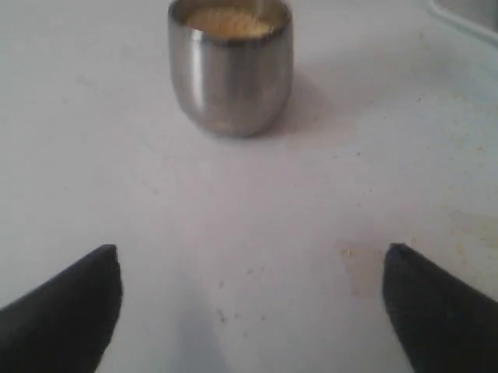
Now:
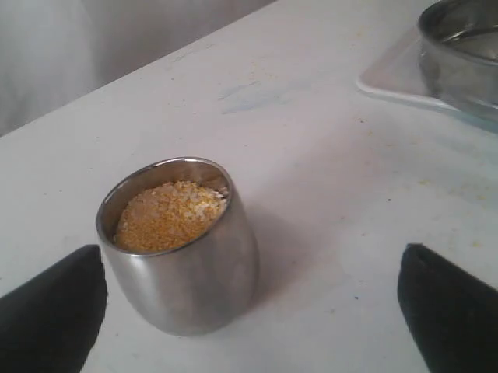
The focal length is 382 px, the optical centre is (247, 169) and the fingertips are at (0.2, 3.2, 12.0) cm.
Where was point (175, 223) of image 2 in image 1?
[231, 34]
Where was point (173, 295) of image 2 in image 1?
[213, 86]
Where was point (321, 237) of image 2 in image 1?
[346, 109]
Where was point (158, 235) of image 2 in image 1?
[216, 34]
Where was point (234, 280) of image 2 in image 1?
[265, 96]
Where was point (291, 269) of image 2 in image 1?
[311, 122]
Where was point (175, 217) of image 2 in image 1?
[232, 31]
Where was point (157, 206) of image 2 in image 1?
[218, 22]
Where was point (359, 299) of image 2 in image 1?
[360, 156]
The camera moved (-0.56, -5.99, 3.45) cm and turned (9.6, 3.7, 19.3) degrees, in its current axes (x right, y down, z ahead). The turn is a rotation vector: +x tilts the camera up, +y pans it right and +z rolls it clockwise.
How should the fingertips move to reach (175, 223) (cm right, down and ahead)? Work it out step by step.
In image 1: (231, 34)
Lens distortion: small
Without the rotation = (231, 34) rotated by (-9.6, -3.7, -19.3) degrees = (176, 117)
Shift in y = 117 - 223 = -106 px
Pixels from centre = 117 - 169 = -52 px
Depth = (focal length * move down - pixels from centre * move ahead) / shift = (382 * (-5.99) - (-52) * 3.45) / (-106) = (-2288.18 - (-179.4)) / (-106) = -2108.78 / (-106) = 19.9 cm
Right of the camera = (x - centre x) * depth / focal length = (175 - 247) * 19.9 / 382 = -3.8 cm
Down from the camera = (y - centre y) * depth / focal length = (223 - 169) * 19.9 / 382 = 2.8 cm
Offset = (right, down, depth) - fingertips = (-3.8, 2.8, 19.9) - (0.2, 3.2, 12.0) = (-4.0, -0.4, 7.9) cm
Between the fingers? no
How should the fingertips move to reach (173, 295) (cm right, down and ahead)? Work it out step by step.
In image 1: (213, 86)
Lens distortion: small
Without the rotation = (213, 86) rotated by (-9.6, -3.7, -19.3) degrees = (174, 169)
Shift in y = 169 - 295 = -126 px
Pixels from centre = 169 - 169 = 0 px
Depth = (focal length * move down - pixels from centre * move ahead) / shift = (382 * (-5.99) - 0 * 3.45) / (-126) = (-2288.18 - 0) / (-126) = -2288.18 / (-126) = 18.2 cm
Right of the camera = (x - centre x) * depth / focal length = (173 - 247) * 18.2 / 382 = -3.5 cm
Down from the camera = (y - centre y) * depth / focal length = (295 - 169) * 18.2 / 382 = 6.0 cm
Offset = (right, down, depth) - fingertips = (-3.5, 6.0, 18.2) - (0.2, 3.2, 12.0) = (-3.7, 2.8, 6.2) cm
Between the fingers? no
